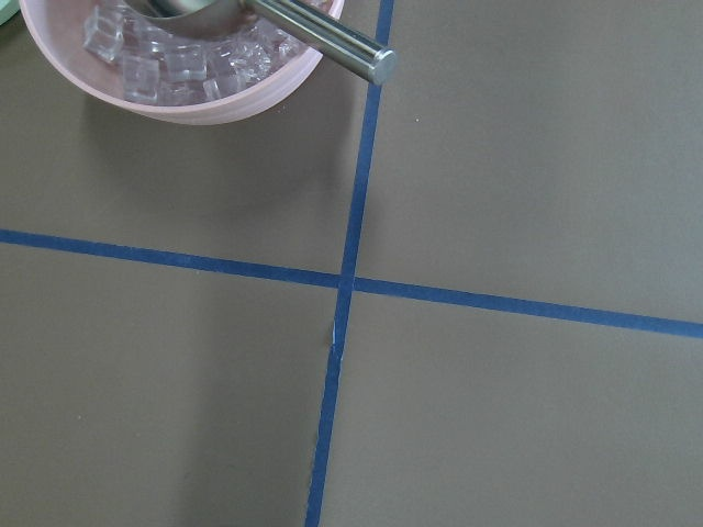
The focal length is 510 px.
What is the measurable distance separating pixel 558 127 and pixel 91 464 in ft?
1.372

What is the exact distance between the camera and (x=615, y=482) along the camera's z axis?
0.347m

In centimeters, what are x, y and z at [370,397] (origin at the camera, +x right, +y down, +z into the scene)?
(1.3, 9.7, 36.0)

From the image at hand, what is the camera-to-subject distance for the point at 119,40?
0.343 m

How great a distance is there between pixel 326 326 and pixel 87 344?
0.178 metres

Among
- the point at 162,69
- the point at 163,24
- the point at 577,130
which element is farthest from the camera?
the point at 577,130

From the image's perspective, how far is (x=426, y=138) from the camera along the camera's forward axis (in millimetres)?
375

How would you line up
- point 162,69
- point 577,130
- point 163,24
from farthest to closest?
point 577,130 → point 162,69 → point 163,24

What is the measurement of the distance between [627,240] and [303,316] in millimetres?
237

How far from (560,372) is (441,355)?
0.275ft

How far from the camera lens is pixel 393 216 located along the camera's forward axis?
371 mm

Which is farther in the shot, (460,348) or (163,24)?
(460,348)

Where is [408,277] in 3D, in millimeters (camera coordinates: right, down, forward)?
(40, 11, 366)

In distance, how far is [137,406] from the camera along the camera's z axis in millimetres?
369

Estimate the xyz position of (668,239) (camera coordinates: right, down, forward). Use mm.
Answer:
(223, -16, 359)

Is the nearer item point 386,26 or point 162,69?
point 162,69

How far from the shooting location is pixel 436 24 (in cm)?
38.2

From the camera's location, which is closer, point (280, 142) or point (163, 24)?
point (163, 24)

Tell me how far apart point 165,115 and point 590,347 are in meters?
0.317

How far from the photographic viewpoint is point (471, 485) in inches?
13.84

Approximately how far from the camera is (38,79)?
0.395 metres

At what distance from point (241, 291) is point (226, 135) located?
118mm

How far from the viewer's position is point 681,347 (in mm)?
352
